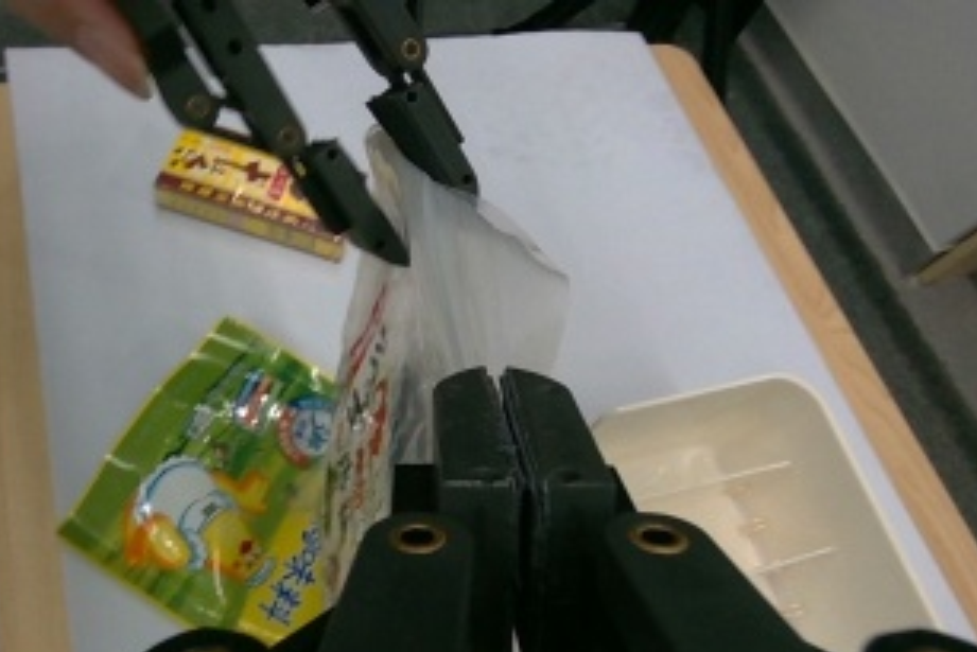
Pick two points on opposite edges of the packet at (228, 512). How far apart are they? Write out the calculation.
Real span ~ 14.2 cm
Edge pixels: (167, 605), (322, 372)
Span in pixels = sqrt((322 - 167)**2 + (605 - 372)**2) = 280 px
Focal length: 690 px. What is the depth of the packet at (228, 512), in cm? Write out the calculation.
Depth = focal length * real span / span in pixels = 690 * 14.2 / 280 = 35.0 cm
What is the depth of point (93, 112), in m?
0.46
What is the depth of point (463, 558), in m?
0.07
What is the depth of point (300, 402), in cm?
37.1
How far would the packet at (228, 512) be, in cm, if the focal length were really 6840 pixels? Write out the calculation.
Depth = focal length * real span / span in pixels = 6840 * 14.2 / 280 = 346.9 cm
